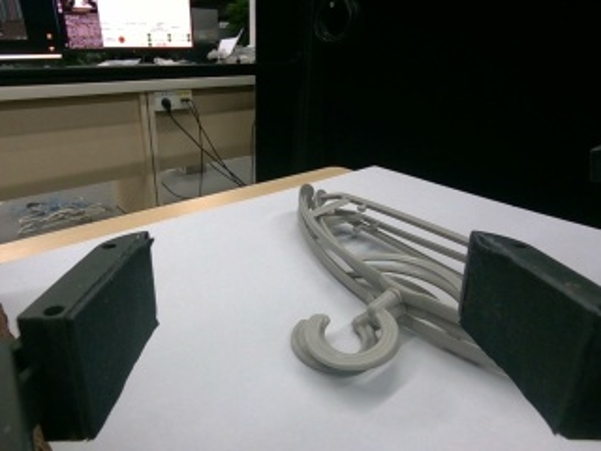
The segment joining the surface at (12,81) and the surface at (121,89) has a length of 33.2 cm.
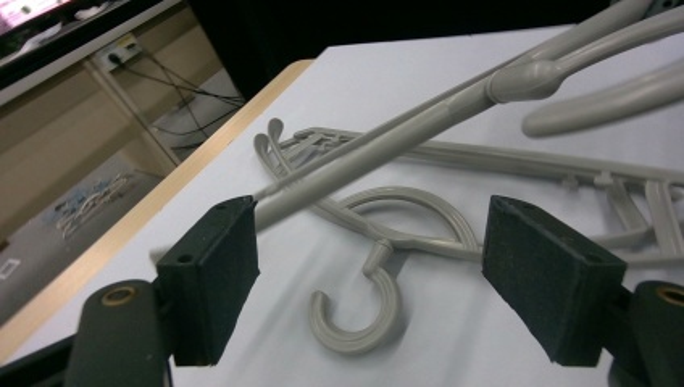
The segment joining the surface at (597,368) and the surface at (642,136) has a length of 19.3 cm.
